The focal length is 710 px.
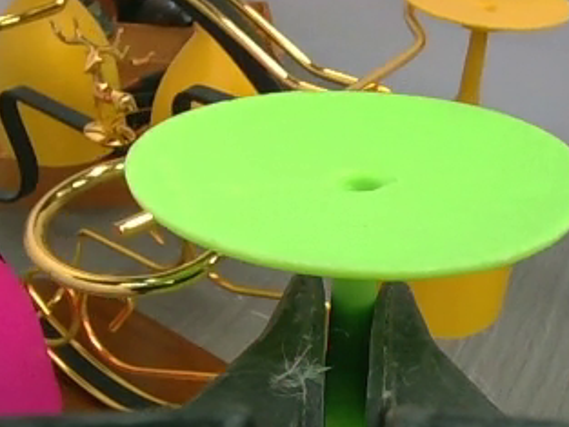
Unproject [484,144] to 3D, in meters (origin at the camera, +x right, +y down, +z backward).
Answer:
(0.036, -0.013, -0.126)

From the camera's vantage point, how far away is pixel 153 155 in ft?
0.393

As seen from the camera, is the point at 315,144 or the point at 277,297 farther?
the point at 277,297

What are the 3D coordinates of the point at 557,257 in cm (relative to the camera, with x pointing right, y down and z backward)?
(23.9, 3.8, -60.3)

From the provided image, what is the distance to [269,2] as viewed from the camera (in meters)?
0.922

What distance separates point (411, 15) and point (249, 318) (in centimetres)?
27.8

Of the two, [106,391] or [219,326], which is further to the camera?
[219,326]

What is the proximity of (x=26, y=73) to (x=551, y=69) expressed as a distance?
552 millimetres

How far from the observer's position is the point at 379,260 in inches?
3.59

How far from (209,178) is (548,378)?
44.6 cm

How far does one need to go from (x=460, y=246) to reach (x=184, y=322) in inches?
16.96

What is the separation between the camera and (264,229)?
0.325 ft

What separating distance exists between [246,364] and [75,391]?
0.366 meters

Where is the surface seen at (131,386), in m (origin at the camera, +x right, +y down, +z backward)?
(-0.088, 0.101, -0.425)

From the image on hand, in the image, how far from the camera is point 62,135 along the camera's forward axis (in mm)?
483

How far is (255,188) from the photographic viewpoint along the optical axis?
11.2 cm

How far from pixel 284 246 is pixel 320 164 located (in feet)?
0.099

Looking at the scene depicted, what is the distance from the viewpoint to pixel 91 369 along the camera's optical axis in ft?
1.410

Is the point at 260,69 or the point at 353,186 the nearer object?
the point at 353,186

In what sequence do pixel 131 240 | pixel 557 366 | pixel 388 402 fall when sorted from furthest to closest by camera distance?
pixel 131 240, pixel 557 366, pixel 388 402

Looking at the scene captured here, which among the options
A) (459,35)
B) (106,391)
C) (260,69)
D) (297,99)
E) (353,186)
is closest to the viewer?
(353,186)

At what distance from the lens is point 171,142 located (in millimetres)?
125

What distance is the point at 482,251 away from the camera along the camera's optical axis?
92 mm
